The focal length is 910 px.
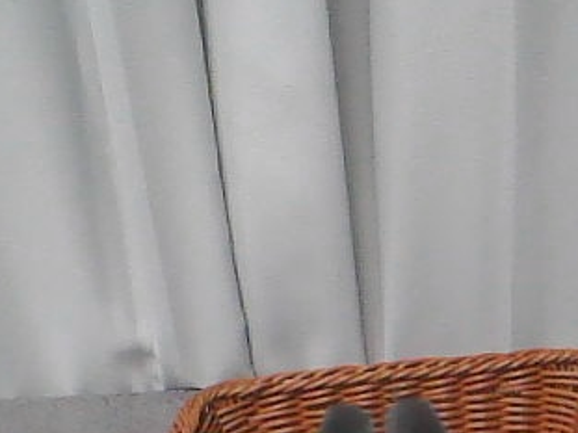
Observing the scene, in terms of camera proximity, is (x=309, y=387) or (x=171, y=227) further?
(x=171, y=227)

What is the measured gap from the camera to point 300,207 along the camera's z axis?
0.602 metres

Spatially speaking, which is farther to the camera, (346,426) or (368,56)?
(368,56)

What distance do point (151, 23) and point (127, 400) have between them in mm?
261

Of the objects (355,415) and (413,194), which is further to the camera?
(413,194)

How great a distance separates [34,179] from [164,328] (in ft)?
0.430

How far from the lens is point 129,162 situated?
60.9cm

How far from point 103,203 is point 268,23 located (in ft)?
0.565

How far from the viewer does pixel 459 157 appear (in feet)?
1.906

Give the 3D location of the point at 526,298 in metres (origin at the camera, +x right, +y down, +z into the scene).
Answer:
(0.162, 0.056, 0.613)

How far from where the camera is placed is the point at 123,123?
1.968 ft

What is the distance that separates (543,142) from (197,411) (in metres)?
0.275

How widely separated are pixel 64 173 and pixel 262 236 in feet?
0.453

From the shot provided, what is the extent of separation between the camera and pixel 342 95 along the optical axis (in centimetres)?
59.7

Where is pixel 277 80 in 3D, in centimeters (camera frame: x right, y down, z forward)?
(-0.7, -8.5, 57.9)

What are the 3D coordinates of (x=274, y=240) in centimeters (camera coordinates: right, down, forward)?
(-1.0, 1.6, 61.2)

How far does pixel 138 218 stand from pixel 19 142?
9.0 cm

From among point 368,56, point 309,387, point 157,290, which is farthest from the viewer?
point 157,290

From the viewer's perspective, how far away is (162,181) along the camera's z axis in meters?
0.609

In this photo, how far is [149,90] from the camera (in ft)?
1.941

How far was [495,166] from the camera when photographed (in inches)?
22.85

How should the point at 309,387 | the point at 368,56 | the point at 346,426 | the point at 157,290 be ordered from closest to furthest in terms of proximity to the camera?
the point at 346,426
the point at 309,387
the point at 368,56
the point at 157,290

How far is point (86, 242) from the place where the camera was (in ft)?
2.102
